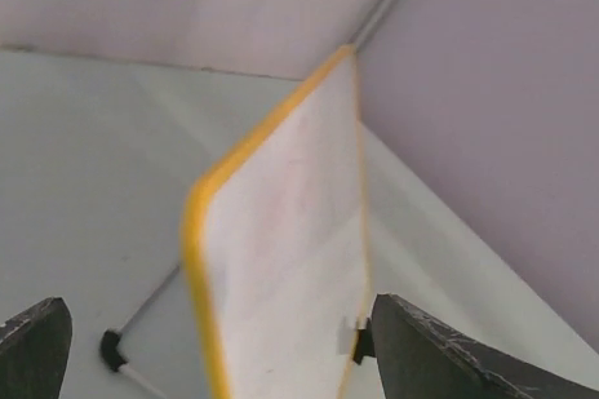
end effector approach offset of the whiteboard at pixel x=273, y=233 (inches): 2.8
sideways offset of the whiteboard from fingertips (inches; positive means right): 0.9
